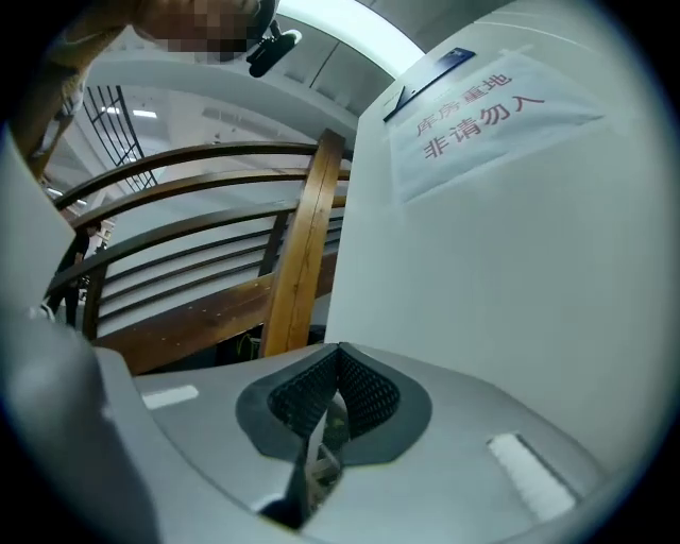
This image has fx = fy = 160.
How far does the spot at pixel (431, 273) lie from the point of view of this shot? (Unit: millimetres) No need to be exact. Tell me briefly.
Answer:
Depth: 158 millimeters.
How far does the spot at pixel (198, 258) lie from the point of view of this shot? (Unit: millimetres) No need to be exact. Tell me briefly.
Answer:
Depth: 1460 millimeters.
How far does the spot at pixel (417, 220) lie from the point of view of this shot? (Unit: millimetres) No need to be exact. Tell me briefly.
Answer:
Depth: 193 millimeters.
